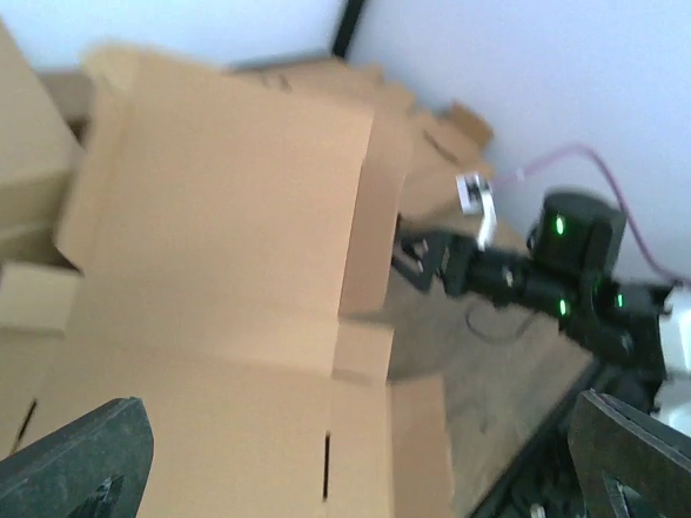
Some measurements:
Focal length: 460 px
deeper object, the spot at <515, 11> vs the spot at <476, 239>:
the spot at <515, 11>
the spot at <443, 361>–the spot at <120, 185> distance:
0.40 m
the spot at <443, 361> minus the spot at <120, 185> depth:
0.14 m
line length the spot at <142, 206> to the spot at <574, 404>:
0.55 m
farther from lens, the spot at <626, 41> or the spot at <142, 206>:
the spot at <626, 41>
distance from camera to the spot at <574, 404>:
0.57 m
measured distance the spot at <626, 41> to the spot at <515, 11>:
0.17 m
